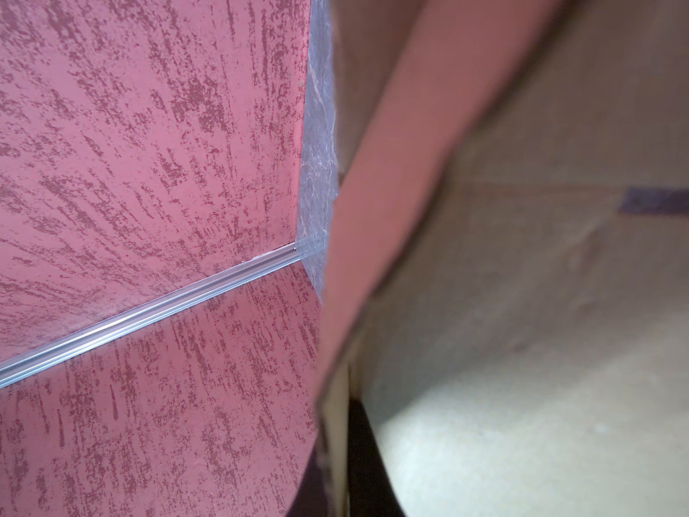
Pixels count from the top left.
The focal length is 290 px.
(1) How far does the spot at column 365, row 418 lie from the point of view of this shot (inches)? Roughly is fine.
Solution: 3 in
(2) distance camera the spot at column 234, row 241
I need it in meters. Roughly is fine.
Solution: 0.58 m
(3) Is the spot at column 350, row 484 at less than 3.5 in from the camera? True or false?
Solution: True
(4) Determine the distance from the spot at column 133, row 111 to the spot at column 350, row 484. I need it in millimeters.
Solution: 352 mm
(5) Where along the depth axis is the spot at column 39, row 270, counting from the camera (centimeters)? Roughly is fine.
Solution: 39 cm
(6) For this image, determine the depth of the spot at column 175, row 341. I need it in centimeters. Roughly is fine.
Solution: 63 cm
